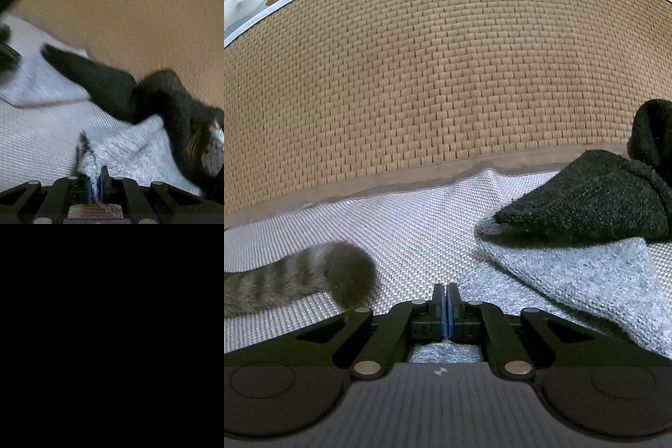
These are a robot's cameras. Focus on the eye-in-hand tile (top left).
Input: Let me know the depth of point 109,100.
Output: Maybe 30.9 cm.
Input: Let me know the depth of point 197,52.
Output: Maybe 46.5 cm.
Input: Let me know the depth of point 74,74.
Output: Maybe 31.4 cm.
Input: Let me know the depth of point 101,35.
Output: Maybe 49.7 cm.
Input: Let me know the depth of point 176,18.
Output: Maybe 45.7 cm.
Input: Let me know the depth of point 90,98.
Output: Maybe 31.7 cm.
